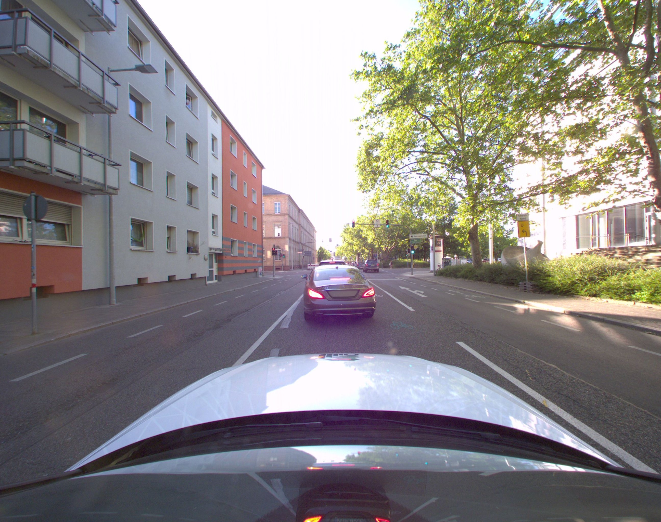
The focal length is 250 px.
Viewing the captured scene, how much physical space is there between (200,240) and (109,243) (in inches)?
244

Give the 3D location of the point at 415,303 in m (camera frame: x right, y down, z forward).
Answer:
(2.88, 1.55, 8.88)

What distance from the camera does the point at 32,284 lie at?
22.6 ft

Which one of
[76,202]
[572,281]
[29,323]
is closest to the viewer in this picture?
[29,323]

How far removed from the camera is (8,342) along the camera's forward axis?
5136 millimetres

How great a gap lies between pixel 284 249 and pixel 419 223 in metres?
25.4

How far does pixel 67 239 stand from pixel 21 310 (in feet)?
8.05

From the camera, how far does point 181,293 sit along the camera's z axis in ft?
40.9

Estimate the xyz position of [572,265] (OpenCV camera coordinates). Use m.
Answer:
(9.50, 0.22, 9.90)

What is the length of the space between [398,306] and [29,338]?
9.24m

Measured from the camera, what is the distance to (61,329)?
5.96 m

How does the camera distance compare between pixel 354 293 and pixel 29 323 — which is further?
pixel 29 323

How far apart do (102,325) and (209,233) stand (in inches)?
423

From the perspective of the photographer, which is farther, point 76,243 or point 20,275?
point 76,243

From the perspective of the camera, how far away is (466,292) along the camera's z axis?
39.2 feet

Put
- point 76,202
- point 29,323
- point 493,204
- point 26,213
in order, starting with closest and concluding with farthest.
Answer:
point 29,323, point 26,213, point 76,202, point 493,204

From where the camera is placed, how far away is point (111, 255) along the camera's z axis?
29.7ft

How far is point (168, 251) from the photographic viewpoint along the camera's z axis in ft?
41.6

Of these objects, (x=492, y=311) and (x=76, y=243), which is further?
(x=76, y=243)

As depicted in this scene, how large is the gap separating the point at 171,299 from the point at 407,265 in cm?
4117

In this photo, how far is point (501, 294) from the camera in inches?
423

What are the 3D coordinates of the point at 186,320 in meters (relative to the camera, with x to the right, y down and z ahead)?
(-4.26, 1.71, 7.09)

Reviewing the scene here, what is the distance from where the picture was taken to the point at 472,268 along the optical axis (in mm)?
16857
